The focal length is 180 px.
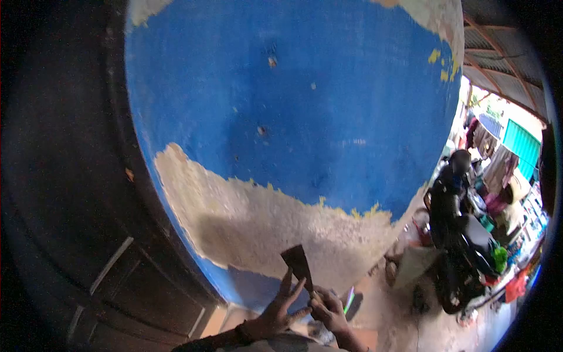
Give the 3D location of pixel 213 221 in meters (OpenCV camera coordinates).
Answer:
(-0.170, 0.136, 0.445)

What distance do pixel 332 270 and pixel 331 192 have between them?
277 millimetres

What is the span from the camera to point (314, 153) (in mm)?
258

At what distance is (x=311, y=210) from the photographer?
319mm

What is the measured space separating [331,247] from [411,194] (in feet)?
0.68

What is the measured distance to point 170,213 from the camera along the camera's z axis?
0.47 m

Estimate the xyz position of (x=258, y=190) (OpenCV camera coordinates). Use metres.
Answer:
(-0.036, 0.038, 0.329)

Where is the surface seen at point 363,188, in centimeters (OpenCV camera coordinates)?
(13.6, 2.9, 26.4)

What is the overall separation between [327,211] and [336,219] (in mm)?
25

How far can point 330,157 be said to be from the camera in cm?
25.5

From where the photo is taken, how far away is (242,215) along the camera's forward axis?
38.3cm

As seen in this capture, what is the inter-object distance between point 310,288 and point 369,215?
0.691 feet

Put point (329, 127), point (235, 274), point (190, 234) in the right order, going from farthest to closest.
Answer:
point (235, 274)
point (190, 234)
point (329, 127)

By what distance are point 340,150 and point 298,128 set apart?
67 millimetres

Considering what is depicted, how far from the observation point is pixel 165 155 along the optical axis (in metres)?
0.35

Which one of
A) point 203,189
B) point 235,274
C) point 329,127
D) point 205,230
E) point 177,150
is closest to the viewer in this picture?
point 329,127

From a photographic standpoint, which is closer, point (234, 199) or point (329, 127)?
point (329, 127)

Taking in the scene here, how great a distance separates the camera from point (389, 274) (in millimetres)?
1193

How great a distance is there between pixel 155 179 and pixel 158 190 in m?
0.04

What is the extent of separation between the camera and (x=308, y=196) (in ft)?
0.99

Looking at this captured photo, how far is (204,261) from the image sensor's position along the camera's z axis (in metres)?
0.65

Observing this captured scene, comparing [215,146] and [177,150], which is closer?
[215,146]
